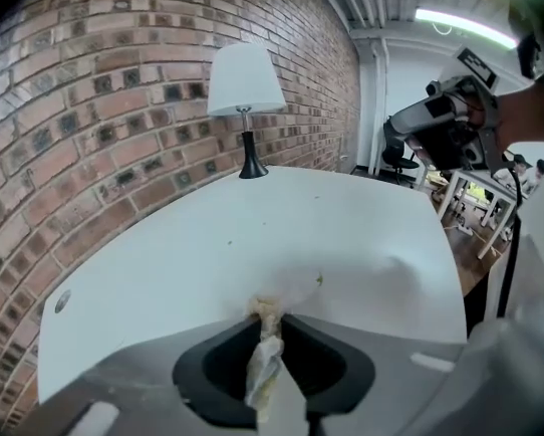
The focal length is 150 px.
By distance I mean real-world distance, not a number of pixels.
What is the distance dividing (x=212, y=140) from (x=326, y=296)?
0.52m

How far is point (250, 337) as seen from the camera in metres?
0.08

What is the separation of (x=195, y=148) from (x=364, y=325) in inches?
20.99

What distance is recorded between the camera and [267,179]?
439 mm

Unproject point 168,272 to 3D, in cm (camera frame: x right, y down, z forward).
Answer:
(-14.2, 7.1, 17.2)

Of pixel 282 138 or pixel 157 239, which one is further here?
pixel 282 138

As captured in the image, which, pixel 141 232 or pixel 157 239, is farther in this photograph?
pixel 141 232

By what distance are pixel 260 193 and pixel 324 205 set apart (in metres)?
0.15

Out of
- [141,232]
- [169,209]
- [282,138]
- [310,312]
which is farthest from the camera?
[282,138]

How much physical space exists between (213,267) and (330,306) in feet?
0.47

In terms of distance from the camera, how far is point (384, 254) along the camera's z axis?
168 mm

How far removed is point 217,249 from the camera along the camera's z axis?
20.4 cm

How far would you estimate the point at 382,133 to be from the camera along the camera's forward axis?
2212 millimetres

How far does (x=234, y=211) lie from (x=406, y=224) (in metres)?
0.32

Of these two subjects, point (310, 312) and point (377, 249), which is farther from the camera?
point (377, 249)

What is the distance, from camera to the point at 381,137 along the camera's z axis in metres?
2.26

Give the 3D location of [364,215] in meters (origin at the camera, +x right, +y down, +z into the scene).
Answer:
(0.161, -0.008, 0.244)

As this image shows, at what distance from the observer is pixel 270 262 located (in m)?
0.18

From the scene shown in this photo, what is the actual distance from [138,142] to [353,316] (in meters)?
0.51

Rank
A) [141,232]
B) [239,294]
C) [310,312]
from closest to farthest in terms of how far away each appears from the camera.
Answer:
[310,312], [239,294], [141,232]

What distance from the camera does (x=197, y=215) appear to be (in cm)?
30.0

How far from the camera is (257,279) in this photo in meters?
0.16

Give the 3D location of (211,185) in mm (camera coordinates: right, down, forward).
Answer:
(-190, -106, 459)
